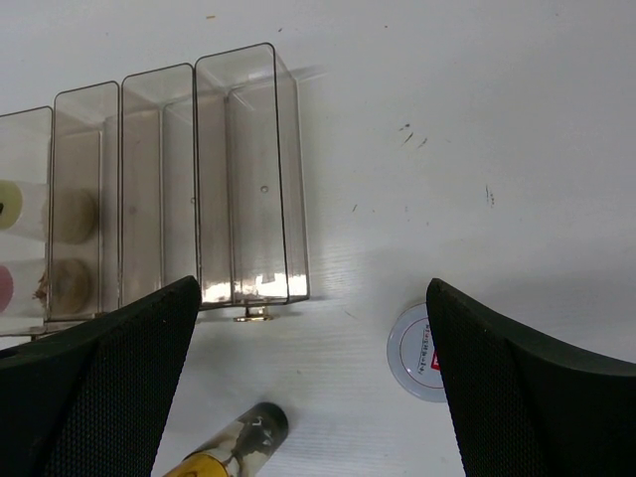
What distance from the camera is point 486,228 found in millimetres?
334

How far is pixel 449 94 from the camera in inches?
13.94

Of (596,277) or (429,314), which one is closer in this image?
(429,314)

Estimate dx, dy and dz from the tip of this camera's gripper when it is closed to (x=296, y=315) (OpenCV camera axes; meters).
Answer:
(-0.022, 0.056, 0.217)

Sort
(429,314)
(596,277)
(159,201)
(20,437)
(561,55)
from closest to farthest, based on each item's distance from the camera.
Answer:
(20,437)
(429,314)
(596,277)
(561,55)
(159,201)

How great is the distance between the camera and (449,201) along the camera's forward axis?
0.34 meters

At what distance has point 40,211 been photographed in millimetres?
373

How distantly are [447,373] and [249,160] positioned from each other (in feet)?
1.05

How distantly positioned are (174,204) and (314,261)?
0.17 metres

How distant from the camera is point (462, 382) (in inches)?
4.29

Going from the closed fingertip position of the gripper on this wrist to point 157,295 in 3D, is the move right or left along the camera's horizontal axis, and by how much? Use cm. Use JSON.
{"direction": "left", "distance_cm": 4.6}

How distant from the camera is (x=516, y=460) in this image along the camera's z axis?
8.0cm

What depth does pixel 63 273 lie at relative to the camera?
16.13 inches

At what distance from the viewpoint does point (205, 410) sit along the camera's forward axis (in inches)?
14.88

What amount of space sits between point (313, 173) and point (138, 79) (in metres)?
0.19

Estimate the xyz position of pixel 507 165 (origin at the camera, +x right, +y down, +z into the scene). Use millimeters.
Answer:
(156, -61, 336)

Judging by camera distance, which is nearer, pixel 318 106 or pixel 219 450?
pixel 219 450

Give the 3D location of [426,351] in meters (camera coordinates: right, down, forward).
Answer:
(0.063, 0.073, 0.245)

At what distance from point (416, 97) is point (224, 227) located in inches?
8.83

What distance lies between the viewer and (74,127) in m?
0.45

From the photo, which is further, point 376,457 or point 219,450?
point 376,457

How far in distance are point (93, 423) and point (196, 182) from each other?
0.32 metres

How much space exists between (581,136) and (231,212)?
0.32 meters

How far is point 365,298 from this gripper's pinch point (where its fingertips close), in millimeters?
211

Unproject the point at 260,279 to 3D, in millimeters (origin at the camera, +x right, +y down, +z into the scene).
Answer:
(-64, 43, 378)

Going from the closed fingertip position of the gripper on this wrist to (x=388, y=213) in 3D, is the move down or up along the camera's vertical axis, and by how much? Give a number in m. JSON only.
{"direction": "up", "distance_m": 0.040}

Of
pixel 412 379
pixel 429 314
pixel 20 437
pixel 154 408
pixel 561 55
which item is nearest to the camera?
pixel 20 437
